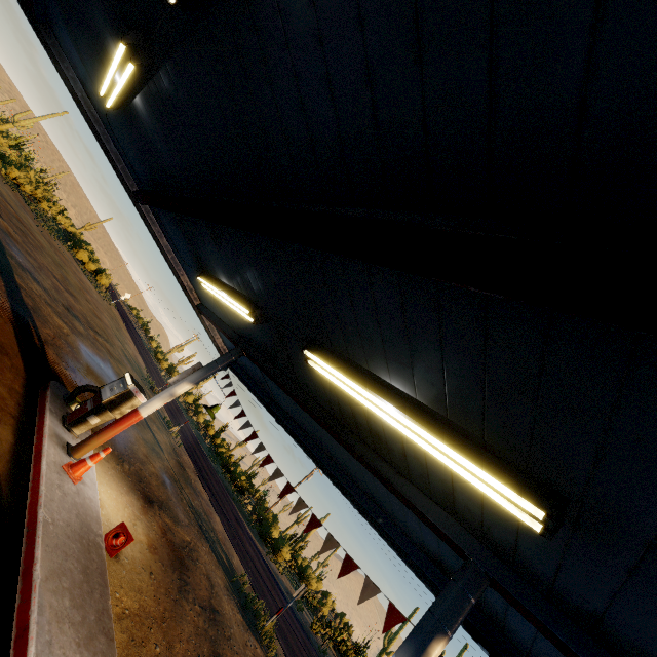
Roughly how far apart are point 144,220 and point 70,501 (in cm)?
691

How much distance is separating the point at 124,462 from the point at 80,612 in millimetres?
5970

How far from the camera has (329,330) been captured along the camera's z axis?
3799mm

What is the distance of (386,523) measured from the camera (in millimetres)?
6215

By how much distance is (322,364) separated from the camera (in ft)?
13.0

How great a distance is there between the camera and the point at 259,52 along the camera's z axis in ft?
7.40

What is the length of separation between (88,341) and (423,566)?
16.8 m

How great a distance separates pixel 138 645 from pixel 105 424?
22.0ft

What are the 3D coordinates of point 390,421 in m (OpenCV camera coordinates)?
(0.62, 0.93, 3.27)

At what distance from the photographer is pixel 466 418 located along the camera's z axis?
2.59m

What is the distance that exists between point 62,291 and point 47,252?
7560 millimetres

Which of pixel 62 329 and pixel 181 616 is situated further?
pixel 62 329

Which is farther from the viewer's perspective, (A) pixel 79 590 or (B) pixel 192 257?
(B) pixel 192 257

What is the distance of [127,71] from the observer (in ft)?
12.9

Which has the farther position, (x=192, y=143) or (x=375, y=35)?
(x=192, y=143)

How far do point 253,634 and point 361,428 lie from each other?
376 inches

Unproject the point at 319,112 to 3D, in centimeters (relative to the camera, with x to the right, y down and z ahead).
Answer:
(-6, -138, 210)

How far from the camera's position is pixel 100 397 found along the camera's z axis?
23.8 ft

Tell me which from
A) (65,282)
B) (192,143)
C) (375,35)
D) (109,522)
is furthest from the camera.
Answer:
(65,282)

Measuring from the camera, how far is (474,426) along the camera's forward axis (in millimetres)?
2564

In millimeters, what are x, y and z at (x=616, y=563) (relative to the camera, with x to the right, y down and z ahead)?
(1870, 1523, 2133)

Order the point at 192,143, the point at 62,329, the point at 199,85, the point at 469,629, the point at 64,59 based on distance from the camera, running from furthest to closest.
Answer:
the point at 62,329 > the point at 64,59 > the point at 469,629 > the point at 192,143 > the point at 199,85

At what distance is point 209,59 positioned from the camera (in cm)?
278
